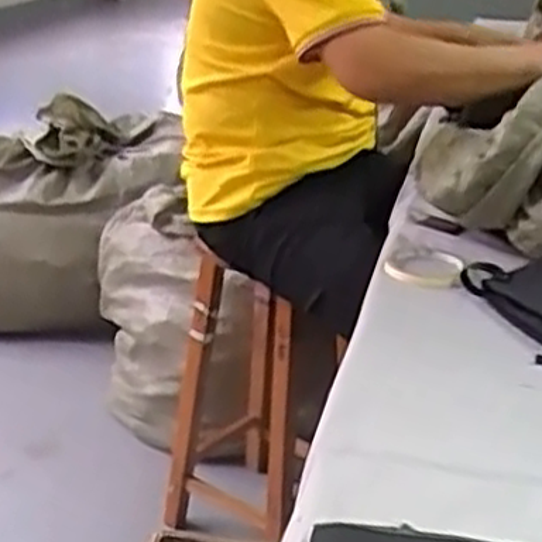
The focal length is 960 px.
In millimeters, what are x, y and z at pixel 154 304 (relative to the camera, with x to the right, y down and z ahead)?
(-238, 69, 1945)

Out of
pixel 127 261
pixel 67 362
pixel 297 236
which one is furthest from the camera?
pixel 67 362

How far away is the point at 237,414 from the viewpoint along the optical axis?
75.13 inches

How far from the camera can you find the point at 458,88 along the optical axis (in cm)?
126.0

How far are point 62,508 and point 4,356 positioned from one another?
2.219ft

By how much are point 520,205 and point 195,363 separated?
911 mm

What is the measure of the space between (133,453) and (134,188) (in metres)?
0.73

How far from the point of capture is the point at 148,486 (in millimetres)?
1901

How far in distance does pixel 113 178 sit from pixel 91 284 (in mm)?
320

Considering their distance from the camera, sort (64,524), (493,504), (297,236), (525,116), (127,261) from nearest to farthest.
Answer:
(493,504)
(525,116)
(297,236)
(64,524)
(127,261)

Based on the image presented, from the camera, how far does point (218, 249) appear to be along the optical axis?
4.794 feet

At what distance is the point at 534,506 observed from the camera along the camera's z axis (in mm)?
670

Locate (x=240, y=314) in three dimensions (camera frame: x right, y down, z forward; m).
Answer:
(-0.060, 0.085, 1.858)

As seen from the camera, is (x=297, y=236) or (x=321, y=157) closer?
(x=297, y=236)

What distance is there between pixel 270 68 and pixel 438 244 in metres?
0.43

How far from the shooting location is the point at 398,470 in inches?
26.83

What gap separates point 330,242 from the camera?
4.098 feet

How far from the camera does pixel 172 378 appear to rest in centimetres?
189.9

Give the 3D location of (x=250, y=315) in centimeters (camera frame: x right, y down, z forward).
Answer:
(-4.0, 8.6, 182.2)

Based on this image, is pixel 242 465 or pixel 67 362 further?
pixel 67 362

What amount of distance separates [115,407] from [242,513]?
0.52m

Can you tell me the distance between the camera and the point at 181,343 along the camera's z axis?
73.92 inches
